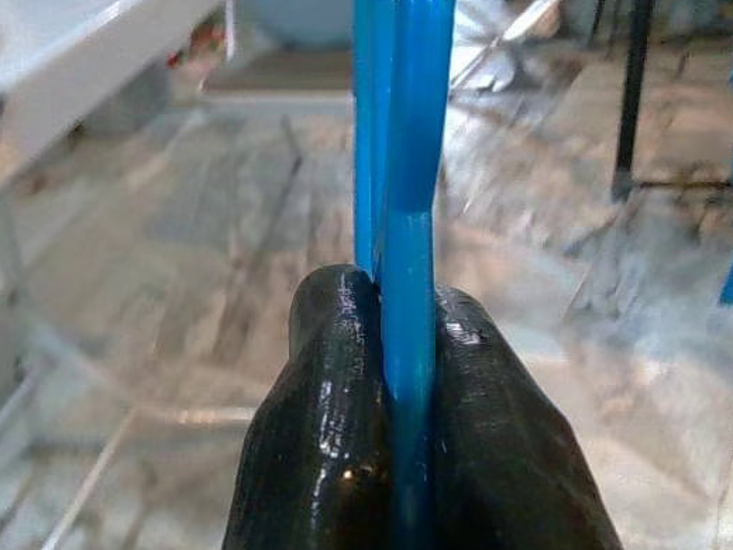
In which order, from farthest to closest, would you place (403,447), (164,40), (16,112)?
(164,40), (16,112), (403,447)

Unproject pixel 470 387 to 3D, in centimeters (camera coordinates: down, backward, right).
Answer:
(1.2, -6.4, 1.1)

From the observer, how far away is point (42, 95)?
1.197ft

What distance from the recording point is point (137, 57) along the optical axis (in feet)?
1.476

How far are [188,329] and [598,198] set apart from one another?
0.926 metres

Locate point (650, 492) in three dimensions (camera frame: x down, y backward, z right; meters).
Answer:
(0.319, -0.849, 0.415)

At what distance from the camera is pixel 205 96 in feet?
3.264

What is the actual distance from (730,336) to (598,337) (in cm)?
21.8

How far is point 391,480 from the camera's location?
61mm

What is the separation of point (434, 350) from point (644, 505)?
92.2 cm

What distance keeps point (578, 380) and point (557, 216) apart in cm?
42.1

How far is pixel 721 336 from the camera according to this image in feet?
3.291

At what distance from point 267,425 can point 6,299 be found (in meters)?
0.931

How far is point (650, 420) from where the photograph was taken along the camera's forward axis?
91.7 cm

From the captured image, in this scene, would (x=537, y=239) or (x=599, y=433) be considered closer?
(x=599, y=433)

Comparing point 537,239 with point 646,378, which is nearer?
point 646,378

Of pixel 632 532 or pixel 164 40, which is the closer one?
pixel 164 40

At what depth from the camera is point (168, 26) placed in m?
0.482

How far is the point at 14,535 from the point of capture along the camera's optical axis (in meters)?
0.874

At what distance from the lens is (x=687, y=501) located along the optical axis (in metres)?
0.835

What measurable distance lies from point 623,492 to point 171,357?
800 millimetres

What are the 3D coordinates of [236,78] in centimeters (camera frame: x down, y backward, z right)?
(-35.5, -102.7, -23.6)

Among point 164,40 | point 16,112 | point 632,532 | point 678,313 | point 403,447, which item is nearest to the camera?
point 403,447
